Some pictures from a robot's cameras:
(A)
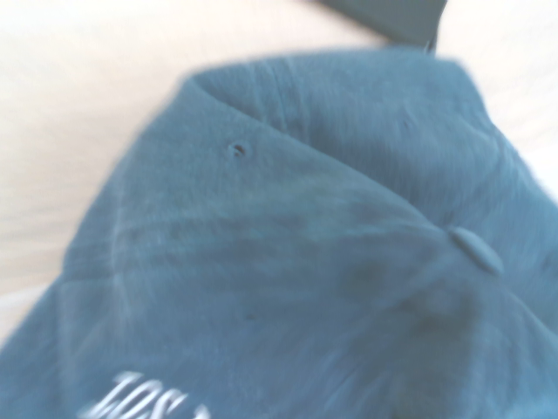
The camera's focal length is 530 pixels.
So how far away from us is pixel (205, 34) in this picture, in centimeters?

25.5 centimeters

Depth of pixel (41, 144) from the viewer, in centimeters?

23.5 centimeters

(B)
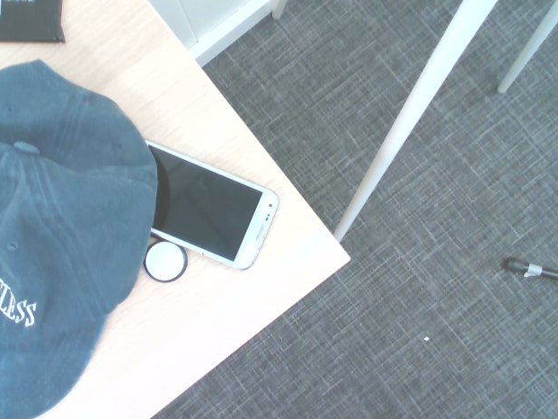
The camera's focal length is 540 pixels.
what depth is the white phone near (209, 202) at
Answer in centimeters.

53.5 centimeters

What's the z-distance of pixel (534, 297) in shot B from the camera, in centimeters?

135.3 centimeters

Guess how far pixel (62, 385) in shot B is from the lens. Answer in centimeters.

51.4 centimeters

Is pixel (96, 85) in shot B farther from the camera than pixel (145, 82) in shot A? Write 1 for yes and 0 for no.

1

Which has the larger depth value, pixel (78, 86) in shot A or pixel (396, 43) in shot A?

Pixel (396, 43) in shot A

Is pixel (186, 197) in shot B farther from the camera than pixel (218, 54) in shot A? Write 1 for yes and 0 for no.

1

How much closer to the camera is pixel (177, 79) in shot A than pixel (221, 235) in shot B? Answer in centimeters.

28.3 centimeters

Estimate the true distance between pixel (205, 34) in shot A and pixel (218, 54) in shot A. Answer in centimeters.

1.1 centimeters

